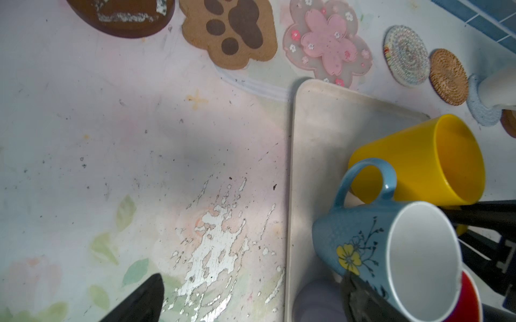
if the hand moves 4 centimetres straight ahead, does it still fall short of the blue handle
yes
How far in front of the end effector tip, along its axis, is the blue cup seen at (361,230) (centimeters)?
5.1
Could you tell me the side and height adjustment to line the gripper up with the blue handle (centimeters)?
right: 12.1, up: 1.9
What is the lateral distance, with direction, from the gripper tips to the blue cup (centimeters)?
right: 9.1
